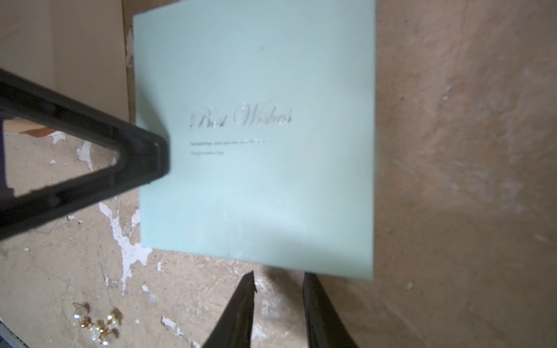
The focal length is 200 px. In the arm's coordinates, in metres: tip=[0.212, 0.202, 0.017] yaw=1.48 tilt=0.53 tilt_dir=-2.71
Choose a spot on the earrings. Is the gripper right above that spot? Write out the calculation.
Earrings: at (96, 323)
Spot straight below the gripper: (283, 274)
Offset right in the image ≈ -0.148 m
Offset up in the image ≈ -0.058 m
Image right, in the arm's axes = (cos(yaw), sin(yaw)) = (cos(1.48), sin(1.48)) = (0.091, 0.996)
Image up, in the arm's axes = (-sin(yaw), cos(yaw)) = (-0.996, 0.091)
Move = offset right × image right + offset up × image up = -0.148 × (0.091, 0.996) + (-0.058) × (-0.996, 0.091) = (0.044, -0.153) m
Target = tip + move = (0.212, 0.202) + (0.044, -0.153) = (0.256, 0.049) m
Distance to move = √(0.044² + (-0.153)²) = 0.159 m
Lined up (within 0.02 m)? 0.159 ≥ 0.02, so no
